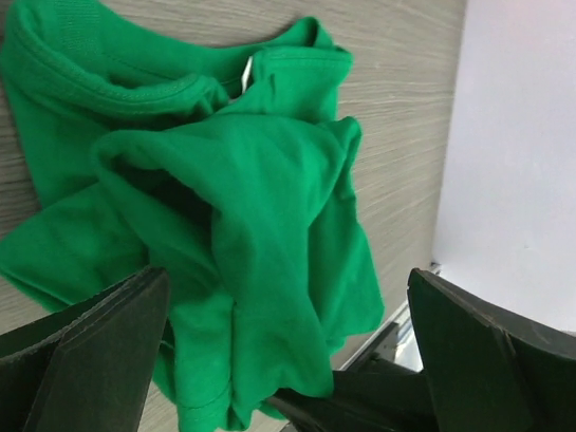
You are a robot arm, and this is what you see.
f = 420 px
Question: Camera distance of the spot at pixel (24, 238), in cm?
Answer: Roughly 15.1 centimetres.

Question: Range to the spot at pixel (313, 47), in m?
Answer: It's 0.269 metres away.

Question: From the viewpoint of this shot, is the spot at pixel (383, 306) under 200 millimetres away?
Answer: nope

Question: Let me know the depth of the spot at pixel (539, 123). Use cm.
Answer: About 58.0 centimetres from the camera.

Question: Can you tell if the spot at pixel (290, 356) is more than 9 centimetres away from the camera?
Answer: yep

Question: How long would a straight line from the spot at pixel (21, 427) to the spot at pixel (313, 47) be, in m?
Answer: That's roughly 0.255 metres.

